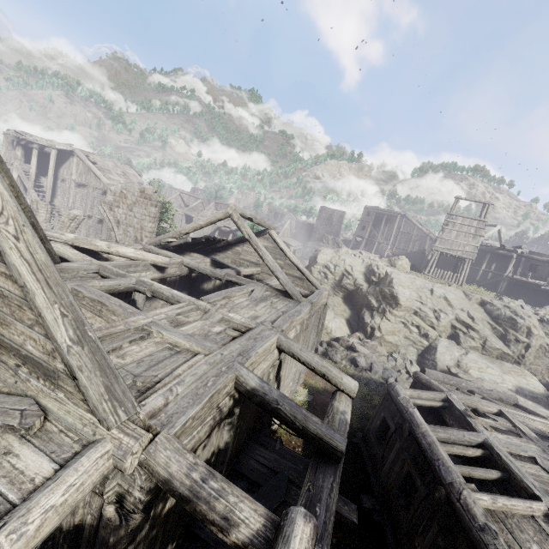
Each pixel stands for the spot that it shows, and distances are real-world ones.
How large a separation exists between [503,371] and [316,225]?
165 feet

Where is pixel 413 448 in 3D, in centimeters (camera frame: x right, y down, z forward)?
(425, 529, 837)

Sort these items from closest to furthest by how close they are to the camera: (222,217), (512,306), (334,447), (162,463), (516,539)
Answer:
(162,463), (334,447), (516,539), (222,217), (512,306)

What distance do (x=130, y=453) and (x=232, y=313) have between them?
16.1 ft

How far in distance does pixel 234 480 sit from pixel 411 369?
15.5 metres

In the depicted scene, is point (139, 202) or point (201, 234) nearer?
point (139, 202)

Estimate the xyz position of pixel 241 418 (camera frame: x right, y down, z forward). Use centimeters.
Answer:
(-75, 326, 623)

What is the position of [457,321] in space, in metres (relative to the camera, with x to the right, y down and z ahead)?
(13.73, 3.50, 20.58)

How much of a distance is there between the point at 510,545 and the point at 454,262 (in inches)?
1409

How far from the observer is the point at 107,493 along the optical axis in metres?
3.23

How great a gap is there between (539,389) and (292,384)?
18420 millimetres

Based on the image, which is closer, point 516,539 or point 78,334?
point 78,334

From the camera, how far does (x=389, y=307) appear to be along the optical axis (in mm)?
21328

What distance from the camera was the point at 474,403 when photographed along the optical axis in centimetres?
1075

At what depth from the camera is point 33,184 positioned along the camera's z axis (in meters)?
27.4

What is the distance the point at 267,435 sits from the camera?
26.6 feet

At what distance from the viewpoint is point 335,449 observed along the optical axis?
4758mm

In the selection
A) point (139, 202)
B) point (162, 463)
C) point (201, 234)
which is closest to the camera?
point (162, 463)

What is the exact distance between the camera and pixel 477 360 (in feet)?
61.3

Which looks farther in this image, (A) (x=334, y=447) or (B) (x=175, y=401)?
(A) (x=334, y=447)

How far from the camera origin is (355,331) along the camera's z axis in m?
22.1

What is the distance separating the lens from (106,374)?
346 centimetres

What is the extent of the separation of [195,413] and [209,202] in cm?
6015
